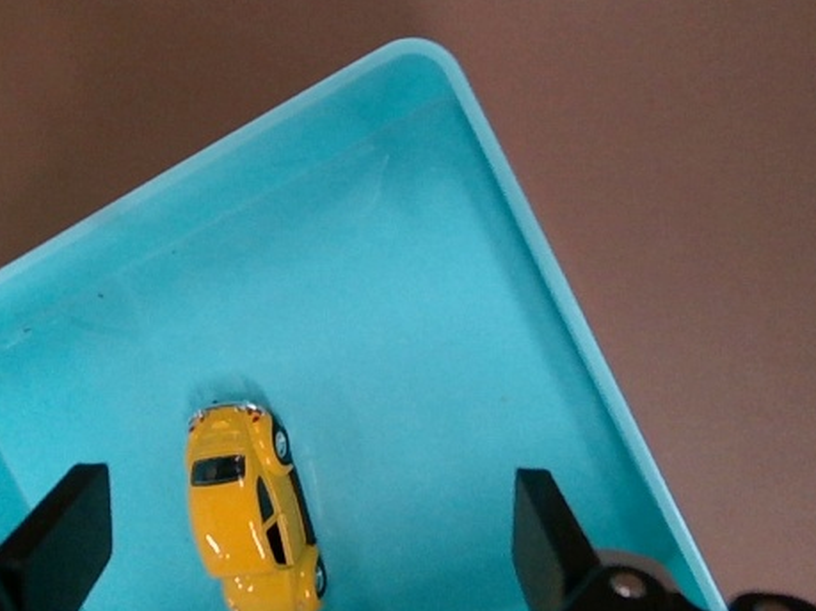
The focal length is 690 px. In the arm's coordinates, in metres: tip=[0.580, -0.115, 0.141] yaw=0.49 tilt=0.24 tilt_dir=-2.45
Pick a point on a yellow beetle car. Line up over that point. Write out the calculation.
Yellow beetle car: at (249, 523)
Going straight down, the gripper lands at: (411, 319)
Gap right in the picture: about -0.067 m
Gap up in the picture: about -0.087 m
Picture right, in the arm's axes = (cos(yaw), sin(yaw)) = (cos(0.49), sin(0.49)) = (0.882, 0.471)
Picture up, in the arm's axes = (-sin(yaw), cos(yaw)) = (-0.471, 0.882)
Move = gap right * picture right + gap up * picture up = -0.067 * (0.882, 0.471) + (-0.087) * (-0.471, 0.882) = (-0.018, -0.108) m
Goal = tip + move = (0.580, -0.115) + (-0.018, -0.108) = (0.562, -0.223) m
Distance to move = sqrt((-0.018)^2 + (-0.108)^2) = 0.109 m
Lined up already (within 0.02 m)? 0.109 >= 0.02, so no
